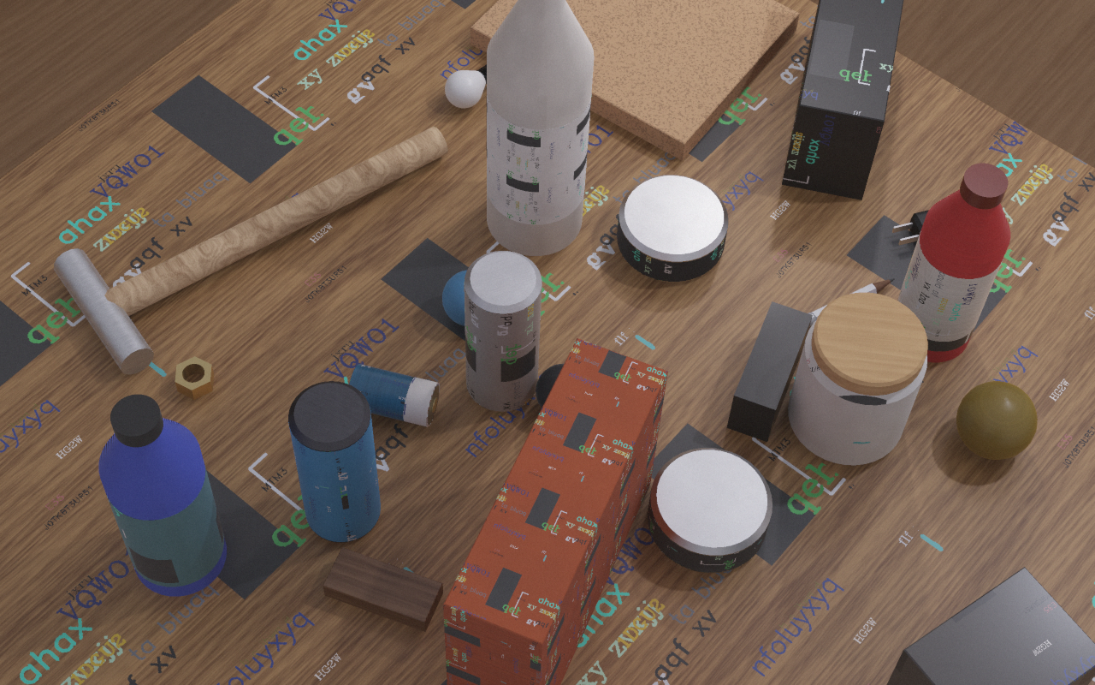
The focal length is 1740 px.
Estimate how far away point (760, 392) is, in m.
1.240
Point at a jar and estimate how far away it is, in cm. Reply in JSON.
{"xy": [858, 378], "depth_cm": 117.4}
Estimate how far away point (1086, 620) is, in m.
1.197
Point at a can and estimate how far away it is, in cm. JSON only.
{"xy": [671, 228], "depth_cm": 133.3}
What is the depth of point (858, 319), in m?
1.201
